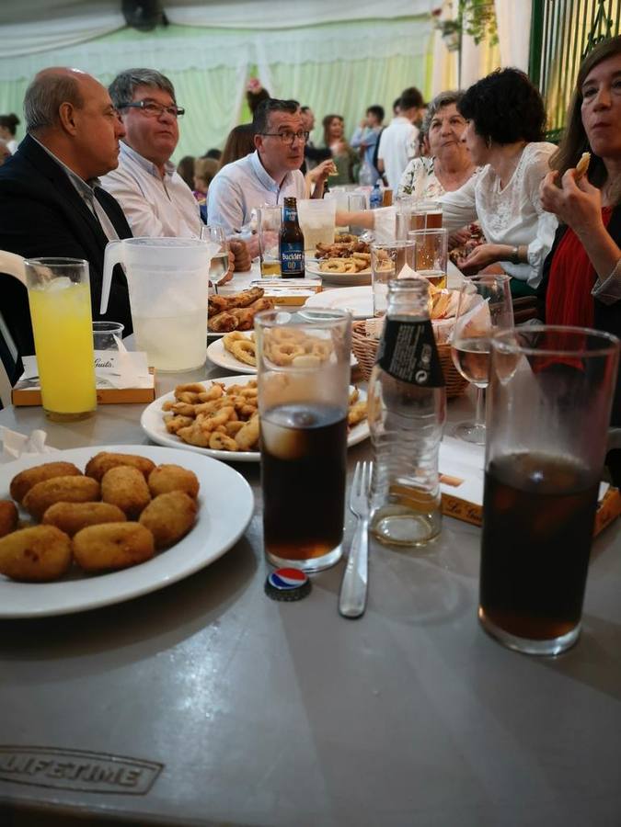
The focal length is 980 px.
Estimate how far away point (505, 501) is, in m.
0.71
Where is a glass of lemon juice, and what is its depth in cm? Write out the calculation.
Position in the image: (63, 335)
Endpoints: (53, 258), (70, 420)
Size in pixels = sqrt((70 - 53)**2 + (420 - 258)**2) = 163 px
True size ~ 17.9 cm
Distance from the camera = focal length * true size / size in pixels = 980 * 17.9 / 163 = 107.6 cm
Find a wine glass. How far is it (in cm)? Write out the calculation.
Position in the image: (477, 340)
Endpoints: (467, 441), (486, 276)
Size in pixels = sqrt((486 - 467)**2 + (441 - 276)**2) = 166 px
True size ~ 17.6 cm
Distance from the camera = focal length * true size / size in pixels = 980 * 17.6 / 166 = 103.9 cm
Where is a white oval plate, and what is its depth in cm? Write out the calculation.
Position in the image: (171, 440)
Endpoints: (140, 424), (368, 433)
Size in pixels = sqrt((368 - 140)**2 + (433 - 424)**2) = 228 px
True size ~ 23.2 cm
Distance from the camera = focal length * true size / size in pixels = 980 * 23.2 / 228 = 99.7 cm
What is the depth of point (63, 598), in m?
0.73
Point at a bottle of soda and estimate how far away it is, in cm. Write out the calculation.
Position in the image: (407, 420)
Endpoints: (405, 545), (408, 278)
Size in pixels = sqrt((408 - 405)**2 + (545 - 278)**2) = 267 px
True size ~ 23.0 cm
Distance from the camera = focal length * true size / size in pixels = 980 * 23.0 / 267 = 84.4 cm
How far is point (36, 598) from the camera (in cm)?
72.8
